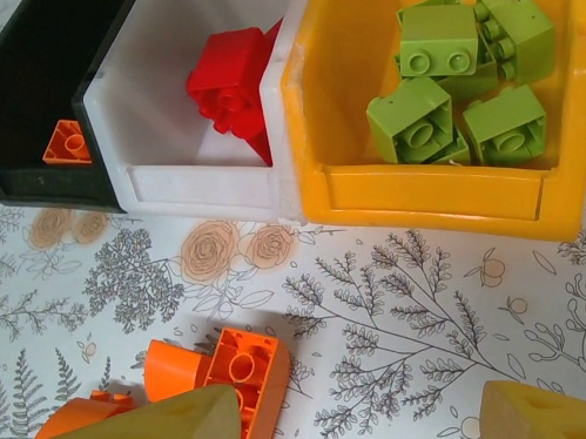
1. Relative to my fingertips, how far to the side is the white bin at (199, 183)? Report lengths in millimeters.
81 millimeters to the left
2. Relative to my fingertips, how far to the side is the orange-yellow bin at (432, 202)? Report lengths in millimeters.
32 millimeters to the right
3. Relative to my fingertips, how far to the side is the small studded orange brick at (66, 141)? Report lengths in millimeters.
190 millimeters to the left
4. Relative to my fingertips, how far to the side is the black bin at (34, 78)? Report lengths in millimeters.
224 millimeters to the left
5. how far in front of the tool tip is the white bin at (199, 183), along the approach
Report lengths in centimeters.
15.7 centimeters
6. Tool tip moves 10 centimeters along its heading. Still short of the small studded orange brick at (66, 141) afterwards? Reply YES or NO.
YES
